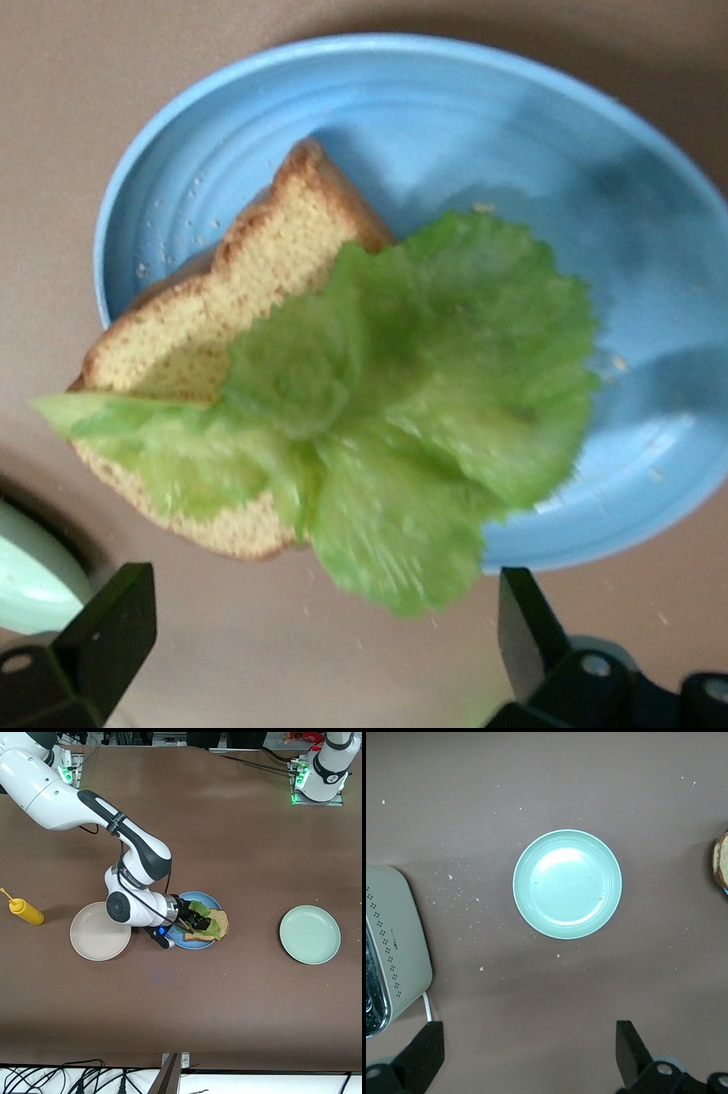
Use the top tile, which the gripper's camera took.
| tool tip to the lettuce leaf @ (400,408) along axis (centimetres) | 0.9 |
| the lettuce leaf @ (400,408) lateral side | right |
